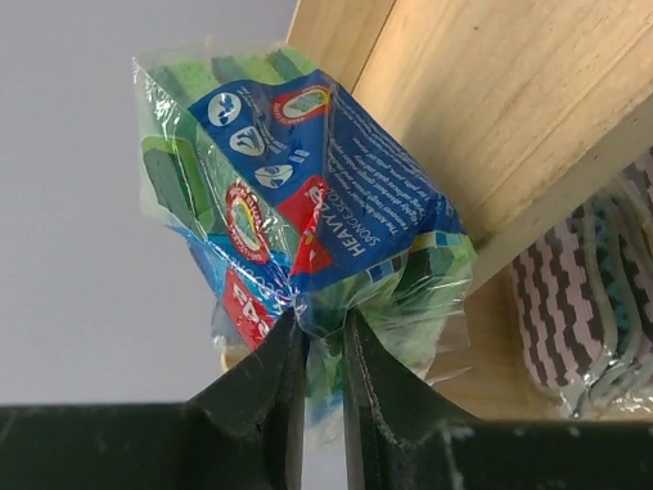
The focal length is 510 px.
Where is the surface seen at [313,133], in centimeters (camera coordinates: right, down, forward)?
(-0.4, -3.4, 15.6)

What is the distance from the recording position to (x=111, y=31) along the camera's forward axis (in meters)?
0.439

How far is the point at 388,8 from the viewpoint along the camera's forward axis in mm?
289

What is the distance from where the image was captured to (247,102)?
0.526 ft

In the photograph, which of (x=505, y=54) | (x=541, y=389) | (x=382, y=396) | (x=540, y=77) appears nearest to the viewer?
(x=382, y=396)

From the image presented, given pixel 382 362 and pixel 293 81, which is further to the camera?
pixel 293 81

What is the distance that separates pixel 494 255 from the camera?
163mm

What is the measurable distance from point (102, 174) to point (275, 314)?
1.404 feet

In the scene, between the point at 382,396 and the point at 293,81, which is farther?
the point at 293,81

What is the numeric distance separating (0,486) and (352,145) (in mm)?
141

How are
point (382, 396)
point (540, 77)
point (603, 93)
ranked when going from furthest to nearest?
point (540, 77)
point (603, 93)
point (382, 396)

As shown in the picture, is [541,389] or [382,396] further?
[541,389]

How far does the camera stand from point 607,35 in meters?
0.123

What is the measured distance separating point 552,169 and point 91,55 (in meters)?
0.436

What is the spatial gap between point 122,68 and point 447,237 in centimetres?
41.2

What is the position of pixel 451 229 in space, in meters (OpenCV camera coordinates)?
(0.037, -0.004, 0.148)

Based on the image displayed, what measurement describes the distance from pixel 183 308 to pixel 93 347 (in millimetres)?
136

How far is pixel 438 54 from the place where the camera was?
21.6cm

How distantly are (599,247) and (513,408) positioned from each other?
0.130 metres

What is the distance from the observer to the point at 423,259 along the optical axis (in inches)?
5.76

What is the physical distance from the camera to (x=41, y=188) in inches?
20.10

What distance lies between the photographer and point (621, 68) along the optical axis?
0.116 metres

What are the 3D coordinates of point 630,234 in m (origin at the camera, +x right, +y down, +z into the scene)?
(0.200, -0.007, 0.330)
